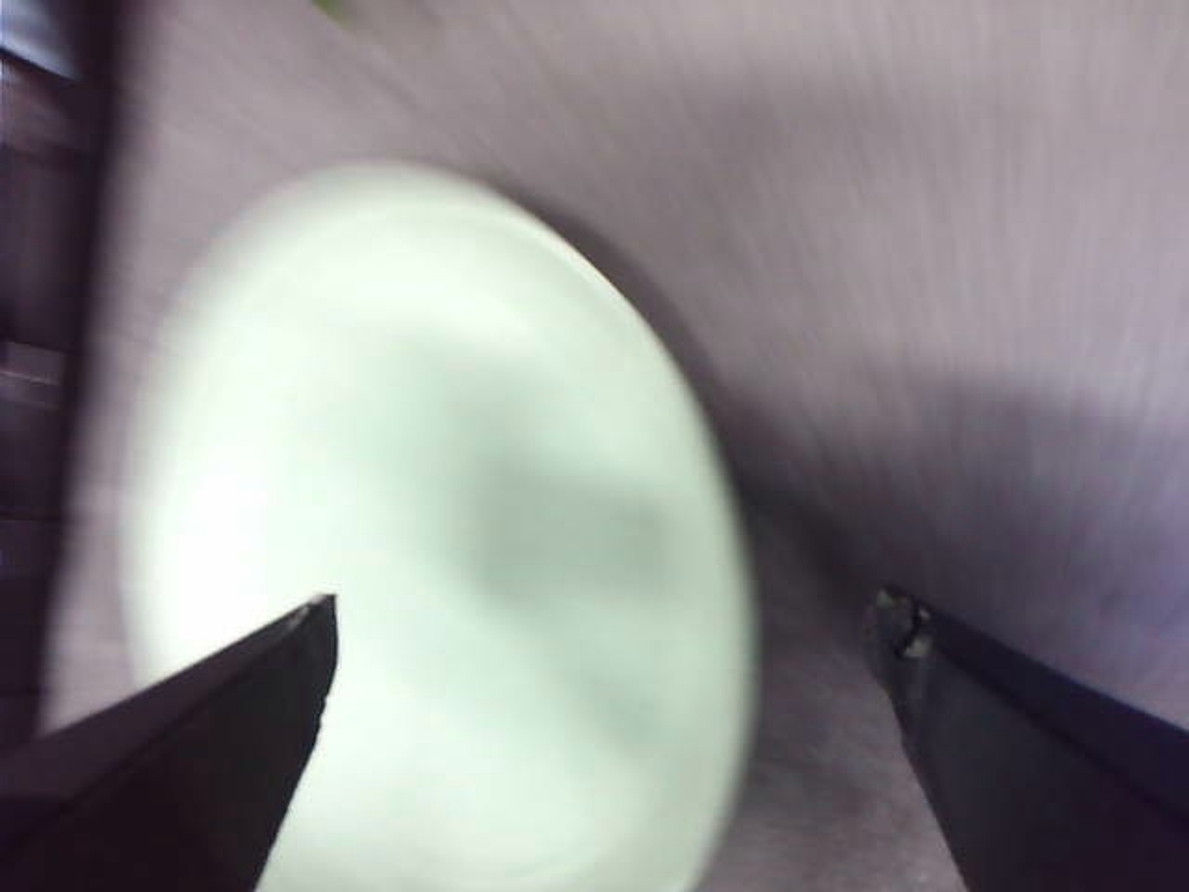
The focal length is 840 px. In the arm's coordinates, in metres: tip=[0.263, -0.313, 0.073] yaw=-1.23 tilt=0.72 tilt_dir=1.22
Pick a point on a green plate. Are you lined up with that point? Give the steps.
Green plate: at (411, 413)
Going straight down, the gripper lands at: (752, 590)
Gap right in the picture ≈ -0.095 m
Gap up in the picture ≈ 0.044 m
Picture right, in the arm's axes = (cos(yaw), sin(yaw)) = (cos(-1.23), sin(-1.23)) = (0.334, -0.942)
Picture up, in the arm's axes = (-sin(yaw), cos(yaw)) = (0.942, 0.334)
Move = gap right × picture right + gap up × picture up = -0.095 × (0.334, -0.942) + 0.044 × (0.942, 0.334) = (0.010, 0.104) m
Target = tip + move = (0.263, -0.313) + (0.010, 0.104) = (0.273, -0.209) m
Length of the move = √(0.010² + 0.104²) = 0.104 m
Lined up (within 0.02 m)? 0.104 ≥ 0.02, so no
